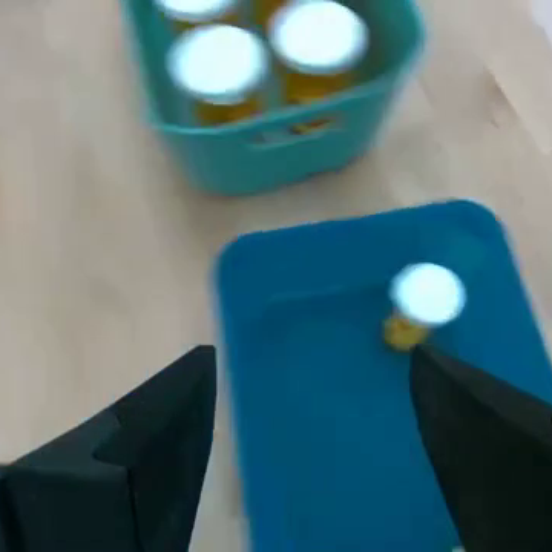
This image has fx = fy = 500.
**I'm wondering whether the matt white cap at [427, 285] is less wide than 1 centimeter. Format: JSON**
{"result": false}

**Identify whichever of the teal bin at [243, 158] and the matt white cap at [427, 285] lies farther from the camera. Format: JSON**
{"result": "teal bin"}

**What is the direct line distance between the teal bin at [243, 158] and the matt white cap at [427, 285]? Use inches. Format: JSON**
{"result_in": 4.4}

